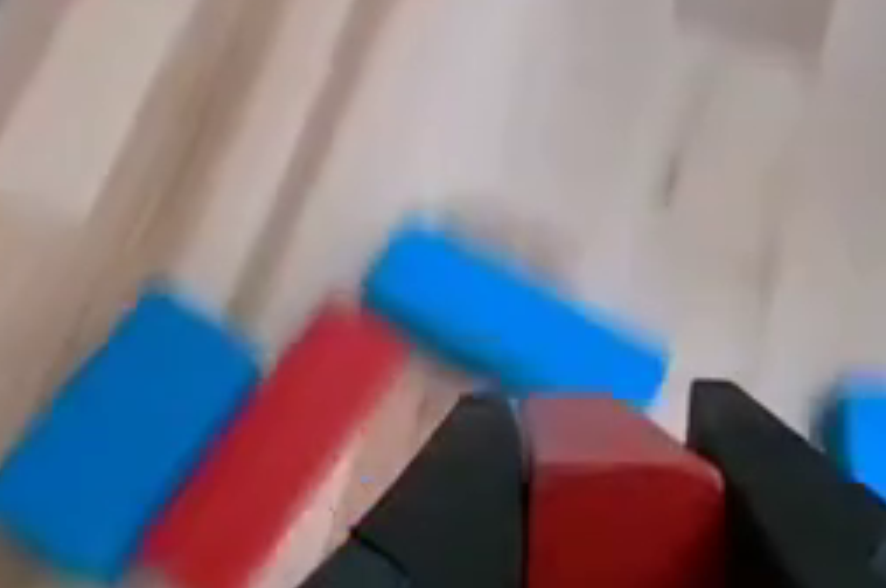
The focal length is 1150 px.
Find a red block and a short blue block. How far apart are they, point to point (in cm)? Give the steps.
Red block: pixel (222, 523), depth ≈ 25.3 cm
Short blue block: pixel (99, 467), depth ≈ 24.3 cm
Gap in the image plane ≈ 2.8 cm
Depth gap = 25.3 − 24.3 = 1.0 cm
Straight-line distance = √(gap in the image plane² + depth gap²) = √(2.8² + 1.0²) = 3.0 cm
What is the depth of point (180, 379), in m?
0.252
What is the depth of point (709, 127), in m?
0.318
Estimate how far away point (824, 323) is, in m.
0.297
